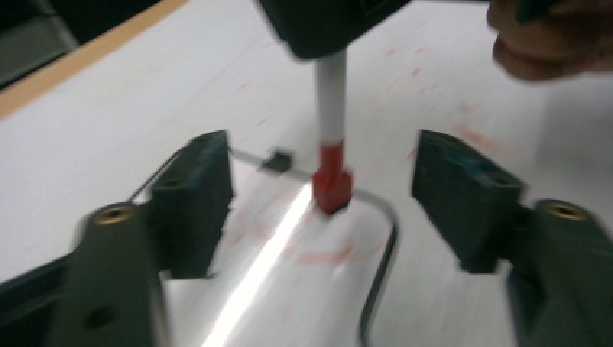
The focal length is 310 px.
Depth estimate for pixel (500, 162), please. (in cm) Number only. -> 20.0
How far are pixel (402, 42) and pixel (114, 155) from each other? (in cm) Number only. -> 27.5
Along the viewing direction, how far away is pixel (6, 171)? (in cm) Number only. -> 23.6
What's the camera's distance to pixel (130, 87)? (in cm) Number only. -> 30.0
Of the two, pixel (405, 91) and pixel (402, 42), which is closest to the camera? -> pixel (405, 91)
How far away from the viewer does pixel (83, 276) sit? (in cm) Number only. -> 5.6
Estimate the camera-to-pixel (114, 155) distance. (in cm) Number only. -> 23.7
